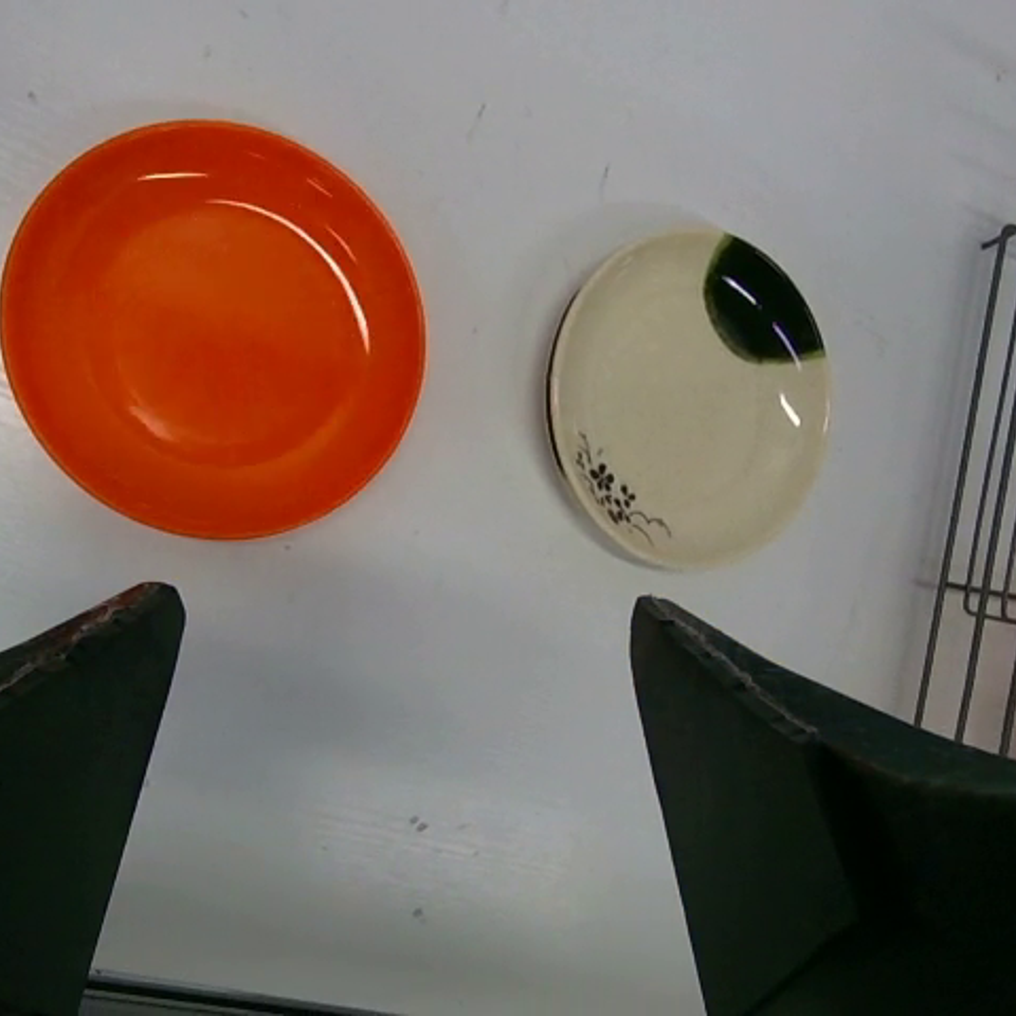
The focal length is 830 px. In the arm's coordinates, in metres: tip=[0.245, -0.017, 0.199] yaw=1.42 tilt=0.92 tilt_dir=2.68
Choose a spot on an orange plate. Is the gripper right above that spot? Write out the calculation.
Orange plate: pixel (214, 322)
Going straight down, the gripper lands at: (241, 547)
Gap right in the image ≈ -0.011 m
Gap up in the image ≈ 0.084 m
Image right, in the arm's axes = (cos(yaw), sin(yaw)) = (cos(1.42), sin(1.42)) = (0.150, 0.989)
Image up, in the arm's axes = (-sin(yaw), cos(yaw)) = (-0.989, 0.150)
Move = gap right × image right + gap up × image up = -0.011 × (0.150, 0.989) + 0.084 × (-0.989, 0.150) = (-0.085, 0.002) m
Goal = tip + move = (0.245, -0.017) + (-0.085, 0.002) = (0.160, -0.015) m
Distance to move = √((-0.085)² + 0.002²) = 0.085 m
Lined up (within 0.02 m)? 0.085 ≥ 0.02, so no
